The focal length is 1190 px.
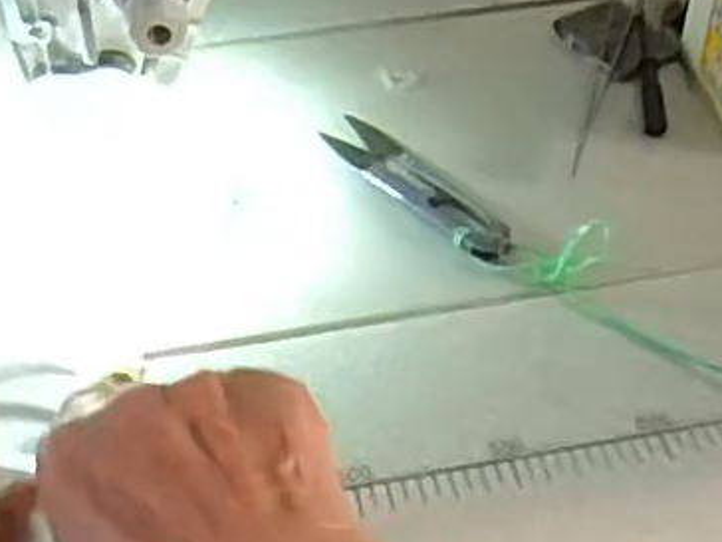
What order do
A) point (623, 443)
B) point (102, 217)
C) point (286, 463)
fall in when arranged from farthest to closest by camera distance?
point (102, 217)
point (623, 443)
point (286, 463)

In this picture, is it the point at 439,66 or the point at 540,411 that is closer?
the point at 540,411

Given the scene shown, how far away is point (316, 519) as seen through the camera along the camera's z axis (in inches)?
11.71

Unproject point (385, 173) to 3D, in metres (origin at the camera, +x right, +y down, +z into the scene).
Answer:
(0.010, -0.038, 0.463)

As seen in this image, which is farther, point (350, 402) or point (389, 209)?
point (389, 209)

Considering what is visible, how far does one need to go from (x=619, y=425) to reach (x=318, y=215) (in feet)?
0.45

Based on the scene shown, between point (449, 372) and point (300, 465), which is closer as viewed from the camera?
point (300, 465)

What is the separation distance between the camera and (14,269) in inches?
16.04

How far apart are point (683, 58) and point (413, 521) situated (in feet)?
0.83

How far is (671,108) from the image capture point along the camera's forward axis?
1.592ft

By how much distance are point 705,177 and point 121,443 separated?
26.2 centimetres

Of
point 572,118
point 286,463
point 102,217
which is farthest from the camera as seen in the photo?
point 572,118

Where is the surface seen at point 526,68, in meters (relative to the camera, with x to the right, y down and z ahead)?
(0.071, -0.086, 0.509)

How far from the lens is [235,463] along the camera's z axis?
0.30 m

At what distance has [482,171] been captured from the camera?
1.536 feet

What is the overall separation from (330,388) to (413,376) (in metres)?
0.03

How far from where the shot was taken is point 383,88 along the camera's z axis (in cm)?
49.9

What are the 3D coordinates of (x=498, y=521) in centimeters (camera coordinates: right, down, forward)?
(4.2, 7.7, 36.2)

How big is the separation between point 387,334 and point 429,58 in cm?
15.8

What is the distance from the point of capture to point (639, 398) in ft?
1.27

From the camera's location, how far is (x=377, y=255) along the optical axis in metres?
0.44

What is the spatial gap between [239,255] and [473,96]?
129mm

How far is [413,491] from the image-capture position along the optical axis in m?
0.36
